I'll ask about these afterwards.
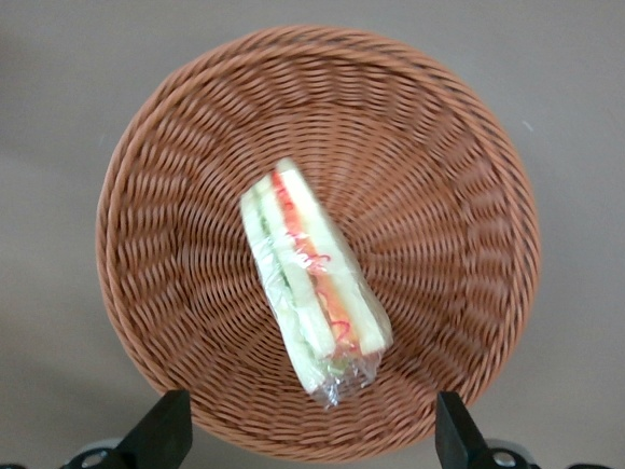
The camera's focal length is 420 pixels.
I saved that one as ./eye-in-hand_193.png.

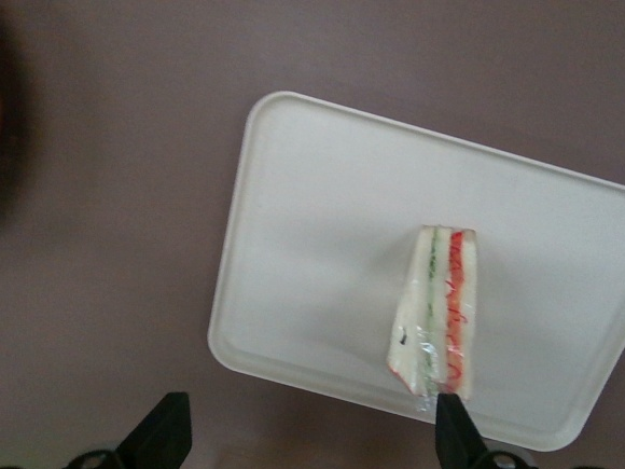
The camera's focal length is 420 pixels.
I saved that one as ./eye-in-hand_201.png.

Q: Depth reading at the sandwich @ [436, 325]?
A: 350 mm or so.
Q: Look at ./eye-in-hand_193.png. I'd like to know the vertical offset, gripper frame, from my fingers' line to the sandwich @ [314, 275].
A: It's 33 mm up.
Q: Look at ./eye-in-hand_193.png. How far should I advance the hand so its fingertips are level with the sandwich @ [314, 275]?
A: Approx. 80 mm.
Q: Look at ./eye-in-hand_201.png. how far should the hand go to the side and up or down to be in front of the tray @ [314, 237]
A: Shift it 17 mm left and 40 mm up.
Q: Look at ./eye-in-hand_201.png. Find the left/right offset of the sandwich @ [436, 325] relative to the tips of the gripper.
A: 88 mm right or so.
